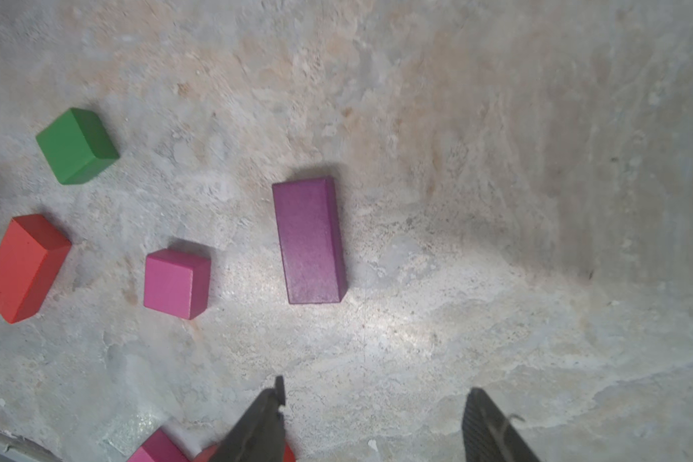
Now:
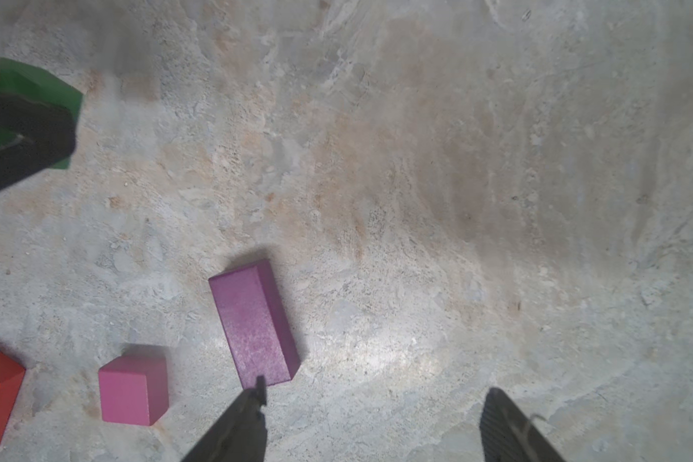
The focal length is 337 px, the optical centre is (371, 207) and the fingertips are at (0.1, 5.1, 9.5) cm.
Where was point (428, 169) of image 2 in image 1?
[525, 111]
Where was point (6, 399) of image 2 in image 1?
[50, 269]
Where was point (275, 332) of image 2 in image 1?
[331, 252]
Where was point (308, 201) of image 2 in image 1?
[387, 124]
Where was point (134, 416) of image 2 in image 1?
[174, 308]
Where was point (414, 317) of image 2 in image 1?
[475, 265]
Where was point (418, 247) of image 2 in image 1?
[495, 193]
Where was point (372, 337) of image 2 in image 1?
[426, 278]
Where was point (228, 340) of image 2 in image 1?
[281, 251]
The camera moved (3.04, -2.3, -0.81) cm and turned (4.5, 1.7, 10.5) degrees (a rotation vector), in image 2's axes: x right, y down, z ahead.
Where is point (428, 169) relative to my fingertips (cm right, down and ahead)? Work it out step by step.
Same point in image 1: (525, 111)
Lens distortion: small
Corrected for the turn = (525, 111) rotated by (-4.5, -1.7, -10.5) degrees = (493, 115)
Shift in x = 493 - 428 = 65 px
Pixels from centre = 493 - 371 = 122 px
Depth = (focal length * move right - pixels from centre * move ahead) / shift = (337 * 3.04 - 122 * (-0.81)) / 65 = (1024.48 - (-98.82)) / 65 = 1123.3 / 65 = 17.3 cm
Right of the camera = (x - centre x) * depth / focal length = (428 - 371) * 17.3 / 337 = 2.9 cm
Down from the camera = (y - centre y) * depth / focal length = (169 - 207) * 17.3 / 337 = -2.0 cm
Offset = (right, down, depth) - fingertips = (2.9, -2.0, 17.3) - (0.1, 5.1, 9.5) = (2.8, -7.1, 7.8) cm
Between the fingers? no
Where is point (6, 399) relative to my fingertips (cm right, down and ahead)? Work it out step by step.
Same point in image 1: (50, 269)
Lens distortion: small, but non-square pixels can throw off triangulation
Depth by eye ~ 20.7 cm
Right of the camera ~ -22.6 cm
Down from the camera ~ 11.0 cm
Offset = (right, down, depth) - fingertips = (-22.6, 11.0, 20.7) - (0.1, 5.1, 9.5) = (-22.7, 5.9, 11.2) cm
Between the fingers? no
